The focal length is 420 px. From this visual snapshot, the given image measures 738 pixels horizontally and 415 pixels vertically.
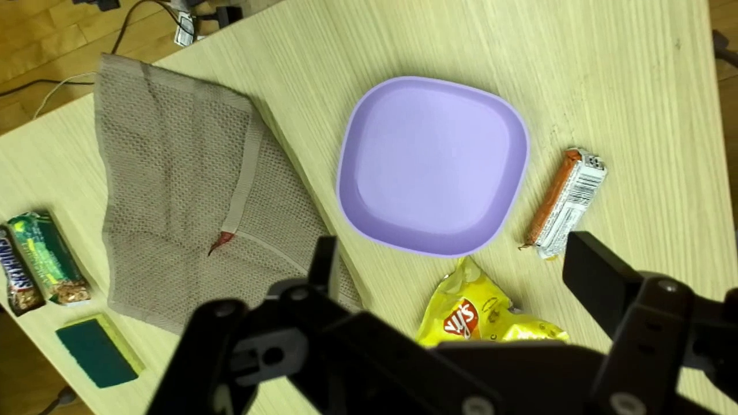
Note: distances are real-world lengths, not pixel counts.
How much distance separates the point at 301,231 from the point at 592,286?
38.1 centimetres

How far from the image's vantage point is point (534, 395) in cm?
7.9

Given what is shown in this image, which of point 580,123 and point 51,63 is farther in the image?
point 51,63

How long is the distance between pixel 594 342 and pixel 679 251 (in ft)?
0.488

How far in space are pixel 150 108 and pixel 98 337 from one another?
0.346m

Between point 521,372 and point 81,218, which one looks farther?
point 81,218

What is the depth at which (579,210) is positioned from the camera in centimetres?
43.3

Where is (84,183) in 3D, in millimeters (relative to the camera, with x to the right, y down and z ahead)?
(-347, -23, 506)

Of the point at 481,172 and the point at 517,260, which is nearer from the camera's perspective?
the point at 481,172

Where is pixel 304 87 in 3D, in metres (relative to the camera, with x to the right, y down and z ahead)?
(-0.071, -0.119, 0.437)

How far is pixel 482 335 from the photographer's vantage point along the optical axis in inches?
18.68

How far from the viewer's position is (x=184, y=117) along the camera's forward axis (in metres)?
0.458

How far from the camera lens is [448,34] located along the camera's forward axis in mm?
404

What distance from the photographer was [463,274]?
19.09 inches

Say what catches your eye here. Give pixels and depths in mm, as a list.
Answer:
- purple square plate (432,161): 453 mm
- brown towel (179,191): 493 mm
- crumpled yellow chip bag (473,308): 472 mm

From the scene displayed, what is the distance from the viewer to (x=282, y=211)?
1.574 feet

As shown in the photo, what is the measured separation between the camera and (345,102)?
438 mm

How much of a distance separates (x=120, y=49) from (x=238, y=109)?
3.242 feet
